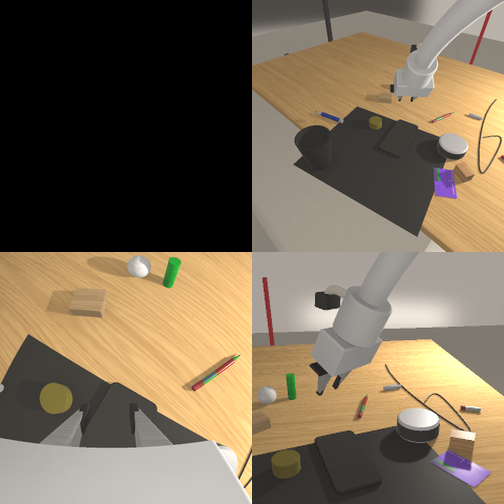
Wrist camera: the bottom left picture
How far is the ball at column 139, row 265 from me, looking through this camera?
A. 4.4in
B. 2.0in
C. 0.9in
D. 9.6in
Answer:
D
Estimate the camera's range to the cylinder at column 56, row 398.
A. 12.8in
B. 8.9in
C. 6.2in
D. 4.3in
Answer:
B
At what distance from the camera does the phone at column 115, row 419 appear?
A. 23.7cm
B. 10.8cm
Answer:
A
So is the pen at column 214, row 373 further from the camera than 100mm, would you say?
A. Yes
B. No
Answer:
A
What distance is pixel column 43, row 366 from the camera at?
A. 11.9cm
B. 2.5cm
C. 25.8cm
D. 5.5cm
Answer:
C
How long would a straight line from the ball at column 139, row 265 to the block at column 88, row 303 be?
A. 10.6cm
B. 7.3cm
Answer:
A
